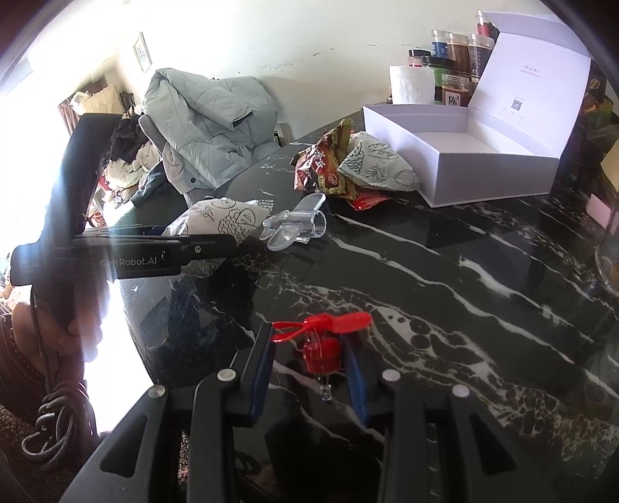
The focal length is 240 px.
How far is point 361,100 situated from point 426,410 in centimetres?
80.7

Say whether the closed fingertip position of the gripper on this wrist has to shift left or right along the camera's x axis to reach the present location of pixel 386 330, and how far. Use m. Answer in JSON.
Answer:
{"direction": "right", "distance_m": 0.048}

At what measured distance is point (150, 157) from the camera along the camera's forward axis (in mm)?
1462

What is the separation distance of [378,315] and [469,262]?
0.09 metres

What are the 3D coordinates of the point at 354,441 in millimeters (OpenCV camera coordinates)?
(25, 91, 99)

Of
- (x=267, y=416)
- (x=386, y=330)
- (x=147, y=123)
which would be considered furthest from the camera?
(x=147, y=123)

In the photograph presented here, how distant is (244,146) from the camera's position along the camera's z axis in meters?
0.80

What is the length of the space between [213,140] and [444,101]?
70.1 cm

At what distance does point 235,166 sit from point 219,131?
0.16 metres

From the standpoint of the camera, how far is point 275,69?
68.2 centimetres

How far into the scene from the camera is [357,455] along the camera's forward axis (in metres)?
0.09

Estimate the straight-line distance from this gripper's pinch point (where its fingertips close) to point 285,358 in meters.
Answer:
0.03

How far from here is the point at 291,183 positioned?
0.28 meters

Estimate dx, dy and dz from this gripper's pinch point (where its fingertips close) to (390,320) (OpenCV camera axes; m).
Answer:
(0.052, -0.003, 0.014)

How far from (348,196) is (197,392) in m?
0.20

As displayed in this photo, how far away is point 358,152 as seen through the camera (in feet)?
0.66

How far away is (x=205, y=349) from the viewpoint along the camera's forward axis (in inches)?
6.08

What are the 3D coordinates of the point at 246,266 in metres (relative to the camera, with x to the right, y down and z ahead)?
(-0.053, -0.001, 0.202)

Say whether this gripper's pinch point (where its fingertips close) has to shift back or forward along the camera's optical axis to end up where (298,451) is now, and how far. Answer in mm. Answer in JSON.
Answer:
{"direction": "back", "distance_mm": 29}

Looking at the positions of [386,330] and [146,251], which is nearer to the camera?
[146,251]

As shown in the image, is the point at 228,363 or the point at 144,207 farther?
the point at 144,207

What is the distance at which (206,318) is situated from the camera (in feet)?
0.57

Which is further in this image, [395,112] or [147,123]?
[147,123]

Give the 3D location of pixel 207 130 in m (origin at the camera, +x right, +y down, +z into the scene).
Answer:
(-0.349, -0.483, 0.681)

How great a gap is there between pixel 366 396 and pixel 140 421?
71 mm

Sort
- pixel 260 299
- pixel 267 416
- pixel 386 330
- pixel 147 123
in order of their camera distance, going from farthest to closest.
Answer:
pixel 147 123 > pixel 260 299 > pixel 386 330 > pixel 267 416

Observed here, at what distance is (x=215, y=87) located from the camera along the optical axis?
25.21 inches
